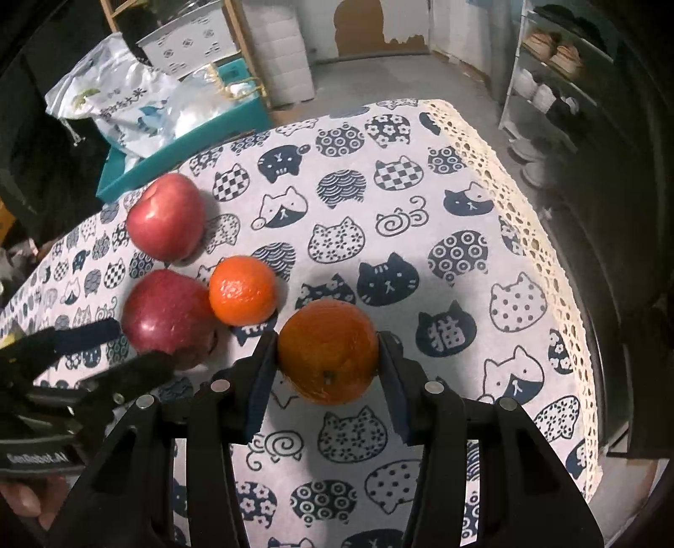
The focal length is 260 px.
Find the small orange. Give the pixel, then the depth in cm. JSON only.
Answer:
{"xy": [243, 290], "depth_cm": 14.8}

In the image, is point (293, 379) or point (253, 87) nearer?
point (293, 379)

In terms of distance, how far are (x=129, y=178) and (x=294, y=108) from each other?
0.80 metres

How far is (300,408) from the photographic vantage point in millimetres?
146

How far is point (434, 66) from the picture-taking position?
0.98 meters

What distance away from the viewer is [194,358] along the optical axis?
0.14 m

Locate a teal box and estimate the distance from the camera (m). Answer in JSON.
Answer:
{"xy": [185, 143], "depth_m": 0.333}

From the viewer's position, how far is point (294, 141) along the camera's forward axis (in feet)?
0.69

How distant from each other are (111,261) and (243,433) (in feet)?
0.93

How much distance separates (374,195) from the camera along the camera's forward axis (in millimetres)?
195

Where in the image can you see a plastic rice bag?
(122, 101)

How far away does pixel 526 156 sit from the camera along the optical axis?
0.59 meters

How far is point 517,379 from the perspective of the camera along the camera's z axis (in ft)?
0.37

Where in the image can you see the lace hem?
[544, 236]

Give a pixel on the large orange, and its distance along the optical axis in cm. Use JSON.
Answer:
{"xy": [329, 350], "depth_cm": 9.3}

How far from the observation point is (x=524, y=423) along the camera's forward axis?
52mm

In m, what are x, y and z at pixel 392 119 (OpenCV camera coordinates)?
(0.060, -0.138, 0.201)

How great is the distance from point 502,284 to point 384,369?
0.333 feet

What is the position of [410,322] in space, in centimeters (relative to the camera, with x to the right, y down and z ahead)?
(5.2, 3.1, 15.2)

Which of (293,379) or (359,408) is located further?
(359,408)

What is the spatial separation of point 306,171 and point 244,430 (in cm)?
19.7

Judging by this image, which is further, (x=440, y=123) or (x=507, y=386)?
(x=440, y=123)

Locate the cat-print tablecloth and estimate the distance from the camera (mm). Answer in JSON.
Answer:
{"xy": [464, 236], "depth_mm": 155}
